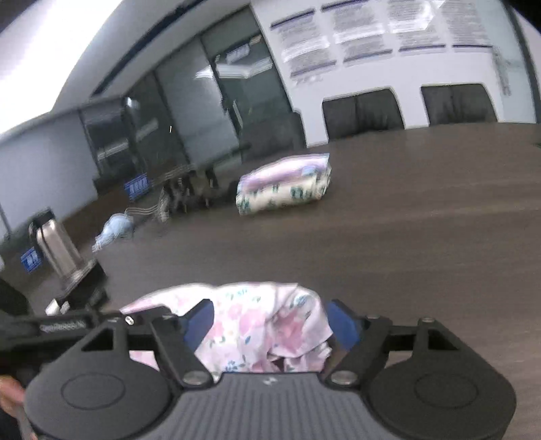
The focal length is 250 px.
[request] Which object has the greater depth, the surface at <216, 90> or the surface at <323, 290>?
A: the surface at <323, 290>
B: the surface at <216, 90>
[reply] B: the surface at <216, 90>
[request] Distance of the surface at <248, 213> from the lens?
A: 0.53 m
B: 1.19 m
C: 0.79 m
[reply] A: 0.53 m
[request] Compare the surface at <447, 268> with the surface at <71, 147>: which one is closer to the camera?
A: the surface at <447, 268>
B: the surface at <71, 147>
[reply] A: the surface at <447, 268>
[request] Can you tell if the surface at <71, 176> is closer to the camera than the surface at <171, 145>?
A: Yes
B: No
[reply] A: Yes
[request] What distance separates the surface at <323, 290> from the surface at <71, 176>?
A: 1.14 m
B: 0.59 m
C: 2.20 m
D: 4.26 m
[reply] D: 4.26 m
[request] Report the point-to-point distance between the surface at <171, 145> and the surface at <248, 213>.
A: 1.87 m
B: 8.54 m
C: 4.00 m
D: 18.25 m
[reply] C: 4.00 m
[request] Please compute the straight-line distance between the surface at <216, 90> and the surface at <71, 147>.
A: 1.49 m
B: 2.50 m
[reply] B: 2.50 m
